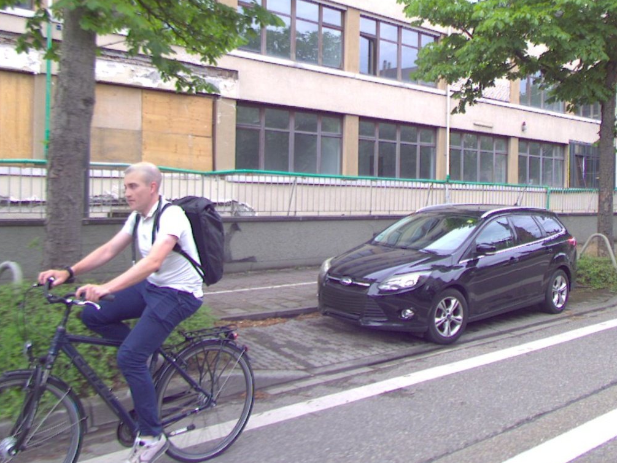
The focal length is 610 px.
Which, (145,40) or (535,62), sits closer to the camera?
(145,40)

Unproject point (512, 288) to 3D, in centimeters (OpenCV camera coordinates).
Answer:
(262, 70, 780)

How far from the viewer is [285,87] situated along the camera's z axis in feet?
73.1

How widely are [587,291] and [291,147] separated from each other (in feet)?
62.3

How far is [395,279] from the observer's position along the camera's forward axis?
6.77 metres

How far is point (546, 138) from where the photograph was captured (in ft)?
109

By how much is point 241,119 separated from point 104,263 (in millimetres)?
22358

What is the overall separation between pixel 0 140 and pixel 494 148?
22.9 metres

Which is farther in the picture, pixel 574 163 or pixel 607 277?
pixel 574 163

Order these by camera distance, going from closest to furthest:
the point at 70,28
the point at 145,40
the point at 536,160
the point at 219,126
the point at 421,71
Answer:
the point at 70,28, the point at 145,40, the point at 421,71, the point at 219,126, the point at 536,160

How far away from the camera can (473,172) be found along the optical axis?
33871mm

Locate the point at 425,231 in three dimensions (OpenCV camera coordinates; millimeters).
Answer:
(1735, 1, 8911)

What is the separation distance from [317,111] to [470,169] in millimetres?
13779

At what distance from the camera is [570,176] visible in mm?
35207

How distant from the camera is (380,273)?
22.2 ft

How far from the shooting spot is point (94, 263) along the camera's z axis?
11.3 ft

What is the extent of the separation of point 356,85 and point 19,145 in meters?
12.8

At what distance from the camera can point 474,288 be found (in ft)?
23.6

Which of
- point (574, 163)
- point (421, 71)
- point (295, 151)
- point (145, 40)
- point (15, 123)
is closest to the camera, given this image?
point (145, 40)

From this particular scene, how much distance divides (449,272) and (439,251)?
16.1 inches

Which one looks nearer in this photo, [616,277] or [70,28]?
[70,28]

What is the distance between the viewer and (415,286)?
6.74 meters

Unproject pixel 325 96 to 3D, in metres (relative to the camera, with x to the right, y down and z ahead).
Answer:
(0.66, -5.06, 23.41)
